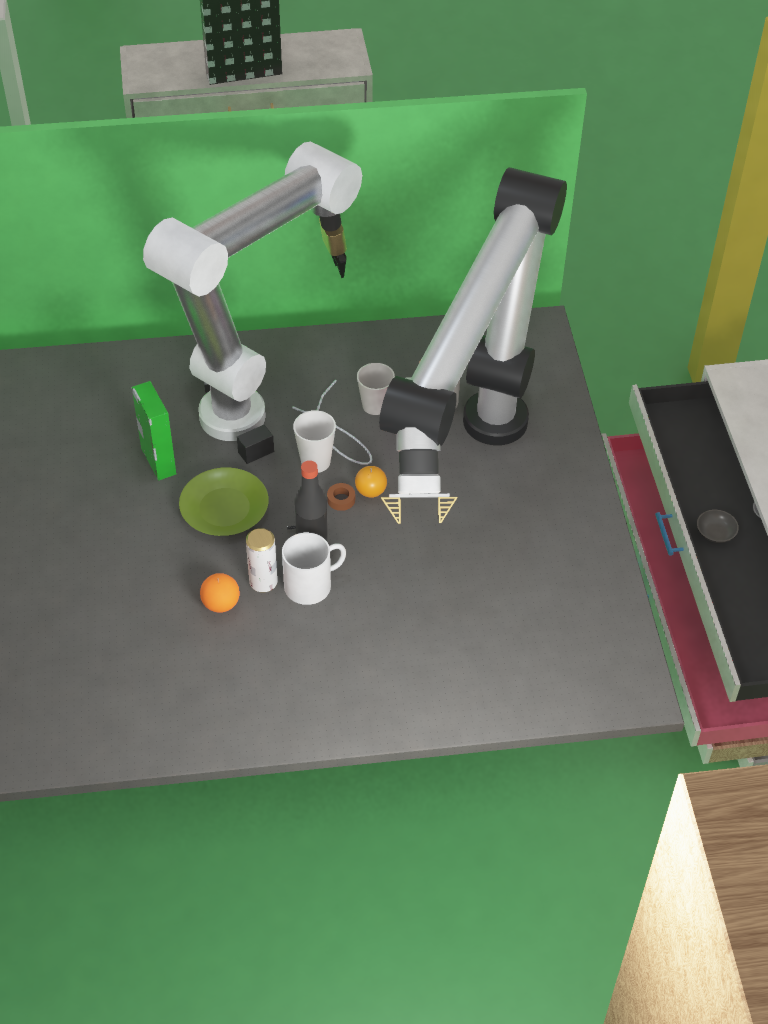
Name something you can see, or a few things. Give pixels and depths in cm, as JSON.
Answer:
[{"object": "plate", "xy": [223, 501], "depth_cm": 313.1}, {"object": "block", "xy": [255, 444], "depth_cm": 317.1}]

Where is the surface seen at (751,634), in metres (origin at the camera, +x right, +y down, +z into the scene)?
(0.777, 0.259, 3.361)

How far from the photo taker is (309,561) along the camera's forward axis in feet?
9.89

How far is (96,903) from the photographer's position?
3.32 metres

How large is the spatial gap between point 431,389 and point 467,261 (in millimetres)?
747

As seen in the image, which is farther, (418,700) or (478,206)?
(478,206)

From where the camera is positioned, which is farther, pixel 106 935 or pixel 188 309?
pixel 106 935

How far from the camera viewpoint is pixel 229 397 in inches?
125.07

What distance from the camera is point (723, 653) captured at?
326.1 centimetres

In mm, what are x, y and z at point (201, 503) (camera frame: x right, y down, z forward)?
(-359, -17, 3127)

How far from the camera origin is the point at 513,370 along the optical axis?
309.8 cm

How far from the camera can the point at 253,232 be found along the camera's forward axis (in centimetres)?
292.1

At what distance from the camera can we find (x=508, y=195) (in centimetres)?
291.7

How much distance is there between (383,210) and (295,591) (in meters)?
0.88

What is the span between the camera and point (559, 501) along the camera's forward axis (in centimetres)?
314.7

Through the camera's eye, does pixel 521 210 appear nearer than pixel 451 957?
Yes

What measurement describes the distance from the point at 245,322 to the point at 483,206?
0.59 meters

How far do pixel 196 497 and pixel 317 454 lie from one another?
253 millimetres
